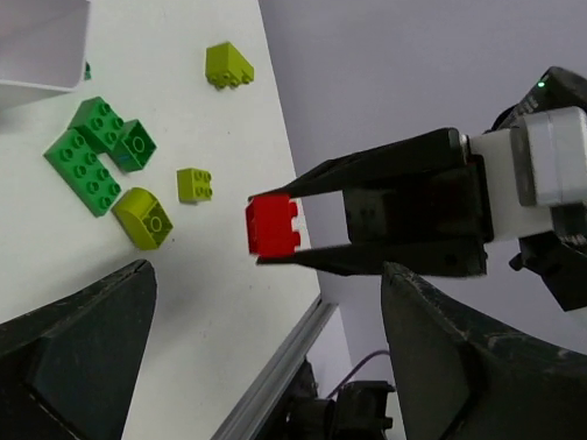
Q: Which is closest to the camera between point (370, 192) and point (527, 293)? Format: JSON
A: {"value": "point (370, 192)"}
Q: How far is point (581, 6) from me, looking through this camera, in cm? Format: JSON
A: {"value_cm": 63.1}
Q: Point (517, 142) is how far from the camera, in cm? Format: JSON
A: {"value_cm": 23.0}
Q: Range to point (305, 286), in cm? Format: JSON
A: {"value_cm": 75.6}
